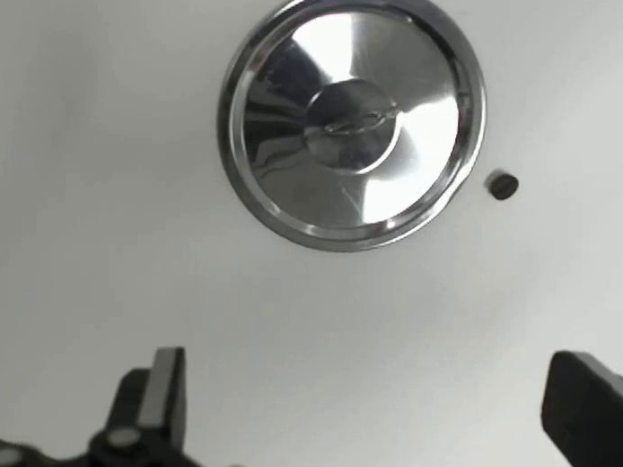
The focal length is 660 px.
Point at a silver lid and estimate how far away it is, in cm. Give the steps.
Position in the image: (351, 114)
Edges: (219, 117), (484, 117)
Apparent size = 484 - 219 = 265 px
Real size ~ 10.2 cm
Depth = focal length * real size / apparent size = 660 * 10.2 / 265 = 25.4 cm
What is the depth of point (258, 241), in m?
0.278
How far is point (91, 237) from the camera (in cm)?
28.1
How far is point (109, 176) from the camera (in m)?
0.271
